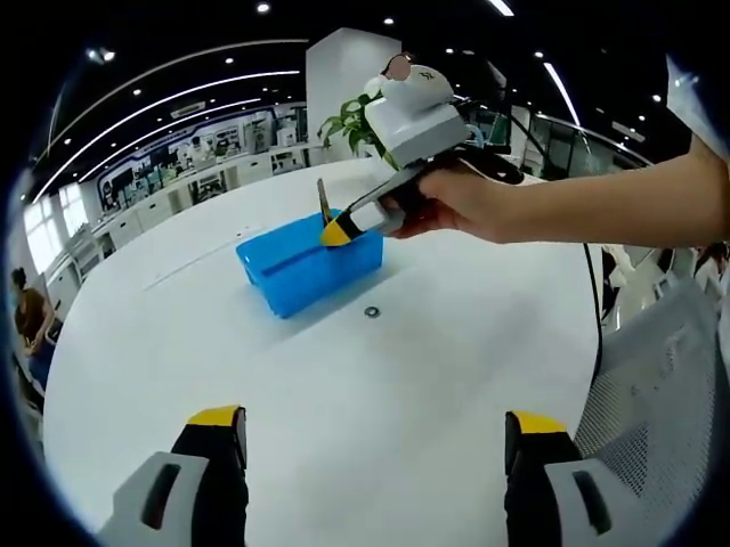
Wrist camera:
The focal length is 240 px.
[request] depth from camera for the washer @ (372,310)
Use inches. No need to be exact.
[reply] 10 inches.
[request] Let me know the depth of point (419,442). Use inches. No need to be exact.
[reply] 6 inches.
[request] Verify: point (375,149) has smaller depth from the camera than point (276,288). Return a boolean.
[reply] False
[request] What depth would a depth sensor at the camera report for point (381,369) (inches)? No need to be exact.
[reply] 8 inches.
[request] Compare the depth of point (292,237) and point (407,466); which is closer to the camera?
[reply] Point (407,466).
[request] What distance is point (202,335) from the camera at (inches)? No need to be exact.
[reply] 9 inches.
